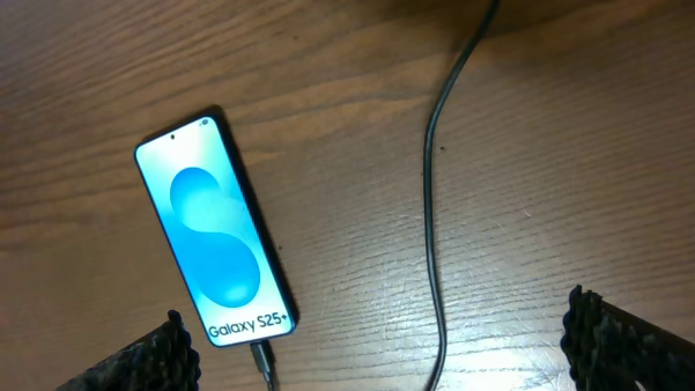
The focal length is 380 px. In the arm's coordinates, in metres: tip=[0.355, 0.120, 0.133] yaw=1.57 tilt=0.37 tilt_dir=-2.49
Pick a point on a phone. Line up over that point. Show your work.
Phone: pixel (214, 231)
Going straight down, the gripper lands at: (420, 232)
Error right in the picture ≈ -0.138 m
Error up in the picture ≈ -0.005 m
Picture right, in the arm's axes = (cos(yaw), sin(yaw)) = (cos(1.57), sin(1.57)) = (0.001, 1.000)
Picture up, in the arm's axes = (-sin(yaw), cos(yaw)) = (-1.000, 0.001)
Move = error right · picture right + error up · picture up = -0.138 · (0.001, 1.000) + (-0.005) · (-1.000, 0.001) = (0.005, -0.138) m
Target = tip + move = (0.355, 0.120) + (0.005, -0.138) = (0.360, -0.018) m
Distance to move = √(0.005² + (-0.138)²) = 0.138 m
Lined up to begin with (within 0.02 m)? 0.138 ≥ 0.02, so no
